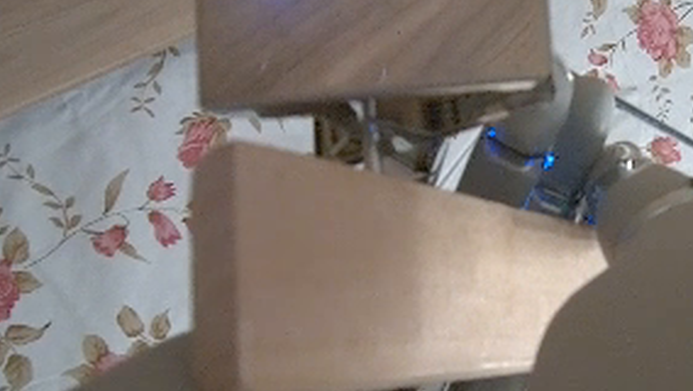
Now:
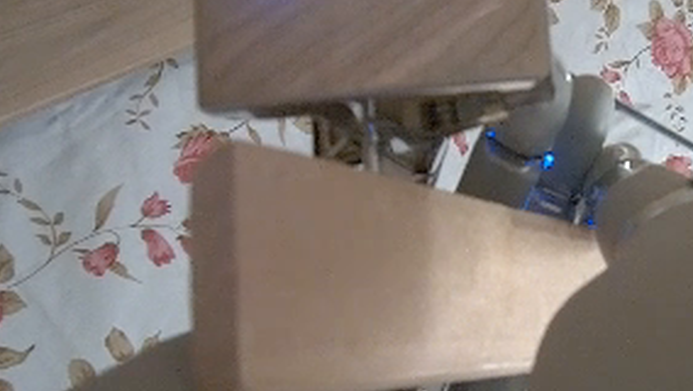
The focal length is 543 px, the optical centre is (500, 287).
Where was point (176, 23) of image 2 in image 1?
[178, 14]
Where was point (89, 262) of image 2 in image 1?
[99, 243]
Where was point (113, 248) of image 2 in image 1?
[122, 230]
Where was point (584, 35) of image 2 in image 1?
[572, 19]
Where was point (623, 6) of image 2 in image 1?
out of view
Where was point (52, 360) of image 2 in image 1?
[67, 337]
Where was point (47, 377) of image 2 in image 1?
[63, 353]
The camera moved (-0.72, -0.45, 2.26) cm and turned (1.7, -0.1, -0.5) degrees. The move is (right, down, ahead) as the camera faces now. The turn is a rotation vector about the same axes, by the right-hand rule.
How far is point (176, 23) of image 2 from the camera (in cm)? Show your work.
Same point in image 1: (178, 14)
Lens distortion: small, but non-square pixels can throw off triangulation
Depth ~ 35.6 cm
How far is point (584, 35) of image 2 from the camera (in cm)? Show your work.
Same point in image 1: (572, 19)
Lens distortion: small, but non-square pixels can throw off triangulation
Depth ~ 53.6 cm
